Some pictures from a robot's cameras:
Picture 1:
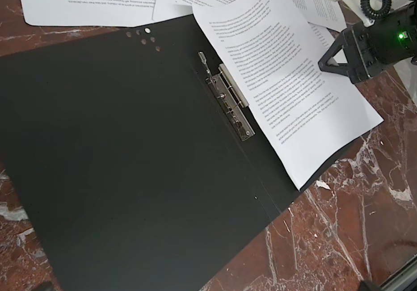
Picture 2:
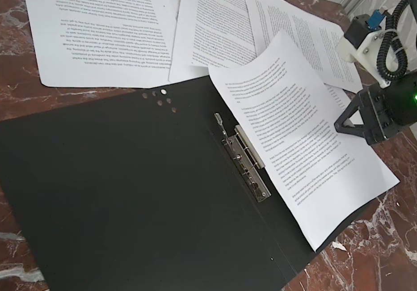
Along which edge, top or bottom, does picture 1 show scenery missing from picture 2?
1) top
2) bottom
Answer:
2)
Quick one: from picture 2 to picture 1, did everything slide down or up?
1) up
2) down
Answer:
1)
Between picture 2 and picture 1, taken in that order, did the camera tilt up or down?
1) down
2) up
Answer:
1)
